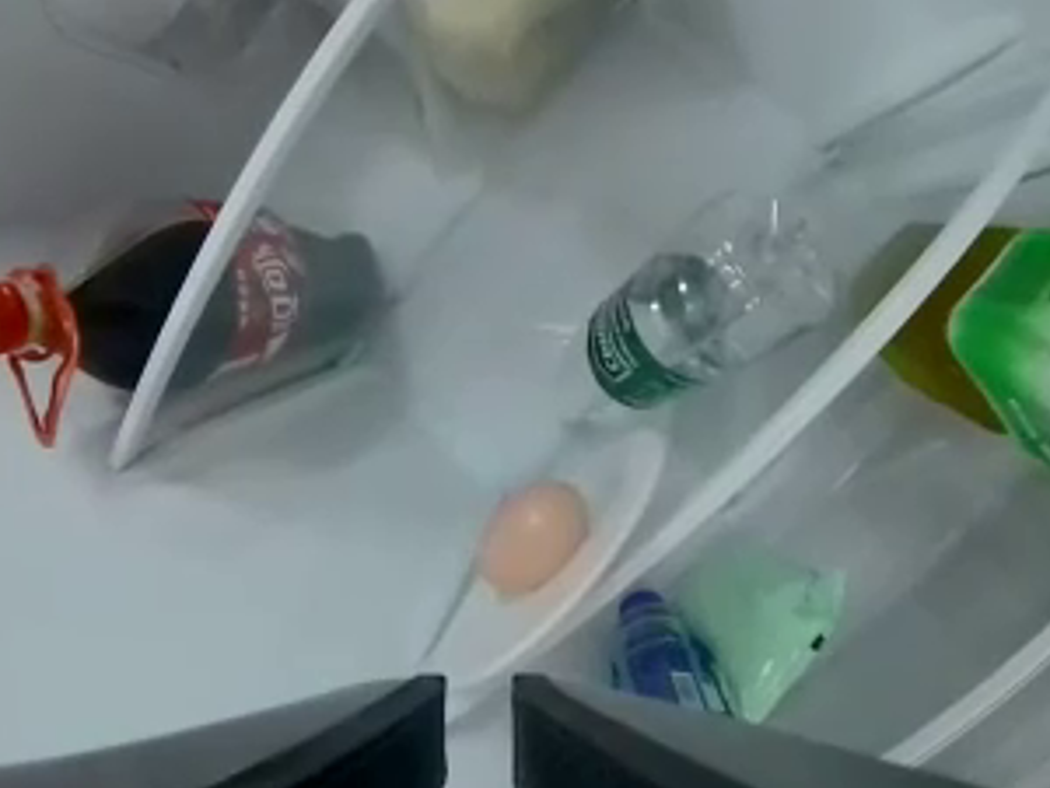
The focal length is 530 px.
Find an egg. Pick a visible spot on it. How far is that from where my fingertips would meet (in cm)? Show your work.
Where the fingertips would meet: pixel (437, 685), depth: about 10.7 cm
Egg: pixel (544, 523), depth: about 22.7 cm
Forward = object depth - fingertip depth = 22.7 - 10.7 = 12.0 cm
Right of the fingertips: about 3.9 cm
Down from the fingertips: about -1.5 cm
Distance = sqrt(forward^2 + right^2 + down^2) = sqrt(12.0^2 + 3.9^2 + (-1.5)^2) = 12.7 cm
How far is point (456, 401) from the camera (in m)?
0.488
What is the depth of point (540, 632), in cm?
19.3
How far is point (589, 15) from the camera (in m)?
0.318
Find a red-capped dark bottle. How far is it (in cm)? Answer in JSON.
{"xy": [295, 306], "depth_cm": 31.5}
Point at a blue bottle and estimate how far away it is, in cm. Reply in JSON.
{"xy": [659, 660], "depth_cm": 30.7}
